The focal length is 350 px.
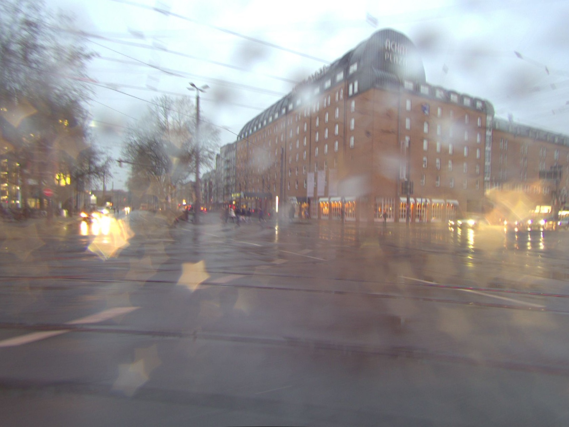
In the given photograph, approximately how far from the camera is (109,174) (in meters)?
70.2

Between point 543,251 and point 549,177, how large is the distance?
9.50 meters

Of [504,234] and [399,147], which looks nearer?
[504,234]

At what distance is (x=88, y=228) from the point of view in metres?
35.7

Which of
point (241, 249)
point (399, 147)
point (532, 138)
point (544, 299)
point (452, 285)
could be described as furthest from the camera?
point (532, 138)

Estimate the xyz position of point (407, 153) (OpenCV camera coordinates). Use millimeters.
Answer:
(17363, -8165, 50644)

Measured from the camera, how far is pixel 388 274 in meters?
8.54

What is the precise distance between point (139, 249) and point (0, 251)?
425 centimetres

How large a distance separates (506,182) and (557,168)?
37.4m

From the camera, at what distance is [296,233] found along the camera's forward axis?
4343cm

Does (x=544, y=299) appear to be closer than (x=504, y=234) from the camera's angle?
Yes

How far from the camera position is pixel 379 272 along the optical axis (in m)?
9.14

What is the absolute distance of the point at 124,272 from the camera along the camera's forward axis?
8205mm

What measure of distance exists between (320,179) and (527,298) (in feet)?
166

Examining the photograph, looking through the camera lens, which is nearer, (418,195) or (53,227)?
(53,227)

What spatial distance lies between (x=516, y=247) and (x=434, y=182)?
998 inches

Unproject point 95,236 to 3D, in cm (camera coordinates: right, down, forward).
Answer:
(-930, 111, 1677)

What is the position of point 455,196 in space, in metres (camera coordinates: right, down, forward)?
(30.31, -2.90, 63.78)

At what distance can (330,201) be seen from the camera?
6229 centimetres

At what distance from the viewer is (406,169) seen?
50838mm

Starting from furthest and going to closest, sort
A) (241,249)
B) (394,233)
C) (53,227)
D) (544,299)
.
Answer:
(394,233) > (53,227) > (241,249) > (544,299)

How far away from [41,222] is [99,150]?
51.8 meters

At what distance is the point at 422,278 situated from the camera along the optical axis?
8.38m
